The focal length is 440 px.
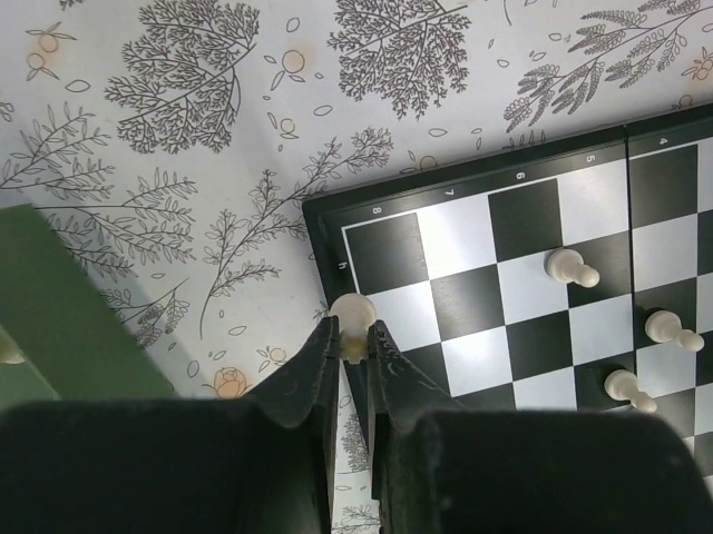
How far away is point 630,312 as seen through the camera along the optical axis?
0.210 meters

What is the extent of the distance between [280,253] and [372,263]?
0.146 ft

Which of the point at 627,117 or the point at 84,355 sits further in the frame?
the point at 627,117

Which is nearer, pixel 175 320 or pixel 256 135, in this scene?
pixel 256 135

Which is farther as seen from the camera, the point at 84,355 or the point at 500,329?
the point at 500,329

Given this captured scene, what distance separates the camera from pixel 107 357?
0.185 m

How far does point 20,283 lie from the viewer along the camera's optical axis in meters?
0.160

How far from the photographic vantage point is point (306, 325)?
21.4cm

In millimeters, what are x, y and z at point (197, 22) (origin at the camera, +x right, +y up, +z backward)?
(-64, 100, -172)

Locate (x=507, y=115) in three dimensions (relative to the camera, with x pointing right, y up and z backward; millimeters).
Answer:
(67, 70, -193)

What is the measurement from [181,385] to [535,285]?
0.180 metres

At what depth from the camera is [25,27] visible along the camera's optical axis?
16.7 centimetres

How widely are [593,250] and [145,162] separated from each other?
0.668ft

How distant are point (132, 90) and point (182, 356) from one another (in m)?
0.122

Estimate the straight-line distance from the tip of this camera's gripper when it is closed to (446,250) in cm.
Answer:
6.6

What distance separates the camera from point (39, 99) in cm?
17.5

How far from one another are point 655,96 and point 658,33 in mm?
26

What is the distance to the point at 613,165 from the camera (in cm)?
18.8

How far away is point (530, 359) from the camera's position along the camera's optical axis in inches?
8.37

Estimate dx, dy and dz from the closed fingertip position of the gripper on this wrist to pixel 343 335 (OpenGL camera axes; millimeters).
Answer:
(-3, -3, -1)

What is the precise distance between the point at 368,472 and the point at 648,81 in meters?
0.241

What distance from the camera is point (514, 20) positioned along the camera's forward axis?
18.2cm

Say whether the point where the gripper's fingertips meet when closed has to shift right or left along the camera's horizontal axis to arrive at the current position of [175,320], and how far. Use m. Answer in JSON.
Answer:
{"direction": "left", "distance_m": 0.086}

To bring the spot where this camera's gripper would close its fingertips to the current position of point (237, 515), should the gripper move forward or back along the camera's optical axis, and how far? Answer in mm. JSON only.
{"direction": "back", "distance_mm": 109}

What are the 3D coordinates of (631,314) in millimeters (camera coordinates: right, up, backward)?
(133, -21, -210)
